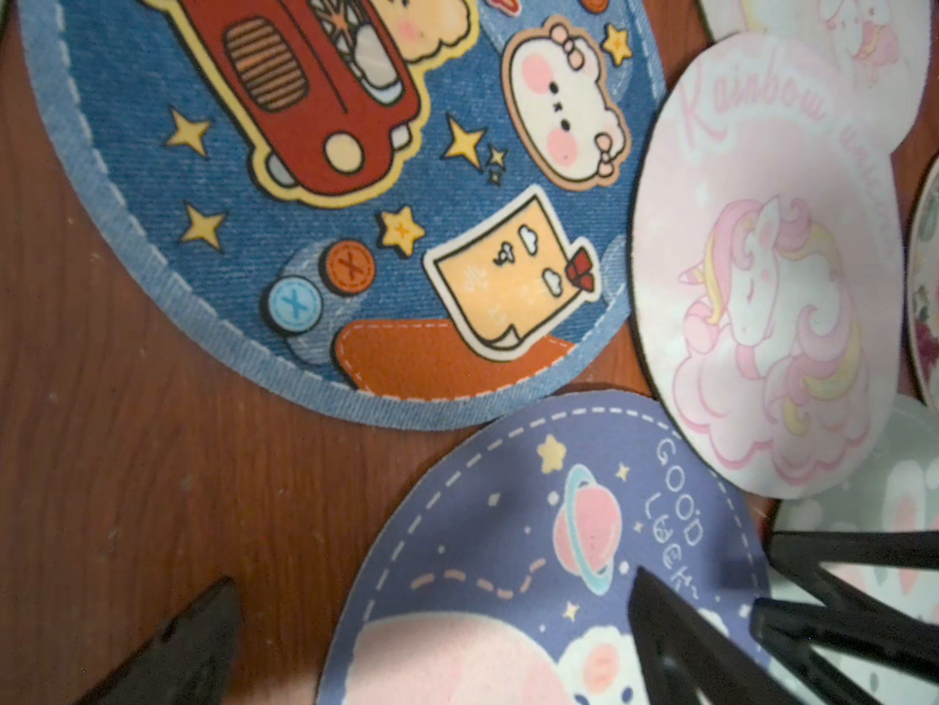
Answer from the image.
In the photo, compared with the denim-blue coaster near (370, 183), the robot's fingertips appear lower.
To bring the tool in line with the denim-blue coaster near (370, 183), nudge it left.
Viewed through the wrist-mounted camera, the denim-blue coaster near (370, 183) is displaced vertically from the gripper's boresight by 8.0 cm up.
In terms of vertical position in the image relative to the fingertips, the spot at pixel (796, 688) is further down.
